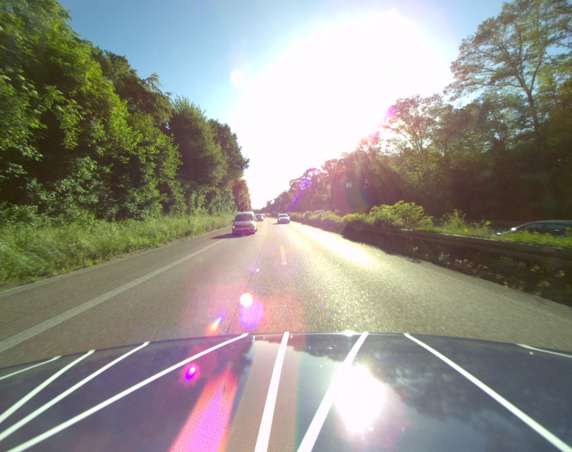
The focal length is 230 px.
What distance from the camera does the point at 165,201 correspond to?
2257 centimetres

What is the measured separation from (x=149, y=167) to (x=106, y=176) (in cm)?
333

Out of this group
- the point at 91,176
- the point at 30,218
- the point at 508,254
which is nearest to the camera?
the point at 508,254

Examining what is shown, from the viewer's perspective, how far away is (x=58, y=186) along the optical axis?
36.5ft

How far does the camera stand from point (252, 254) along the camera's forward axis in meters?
9.92

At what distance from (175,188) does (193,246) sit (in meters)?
13.8

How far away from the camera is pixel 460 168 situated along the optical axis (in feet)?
86.9

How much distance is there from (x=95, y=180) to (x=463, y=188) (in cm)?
3882

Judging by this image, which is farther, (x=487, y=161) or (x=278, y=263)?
(x=487, y=161)

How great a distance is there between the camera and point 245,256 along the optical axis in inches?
372

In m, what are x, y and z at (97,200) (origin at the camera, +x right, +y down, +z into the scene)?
(-11.32, -1.56, 14.02)

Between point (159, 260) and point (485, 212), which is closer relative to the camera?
point (159, 260)

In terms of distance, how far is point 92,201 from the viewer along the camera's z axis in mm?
13082

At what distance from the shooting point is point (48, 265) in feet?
22.5

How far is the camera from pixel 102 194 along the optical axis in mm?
14600

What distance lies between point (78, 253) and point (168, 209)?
16.3 m

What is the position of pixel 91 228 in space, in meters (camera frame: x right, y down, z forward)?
(-9.95, 0.10, 11.97)

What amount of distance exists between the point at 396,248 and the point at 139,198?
18.0 meters

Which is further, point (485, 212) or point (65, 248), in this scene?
point (485, 212)

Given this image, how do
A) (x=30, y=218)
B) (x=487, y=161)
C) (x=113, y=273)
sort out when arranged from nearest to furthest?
(x=113, y=273), (x=30, y=218), (x=487, y=161)

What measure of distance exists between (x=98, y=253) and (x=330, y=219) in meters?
15.9

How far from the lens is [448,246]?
6.63m

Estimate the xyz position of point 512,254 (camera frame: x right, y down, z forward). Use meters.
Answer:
(4.57, 0.57, 4.73)
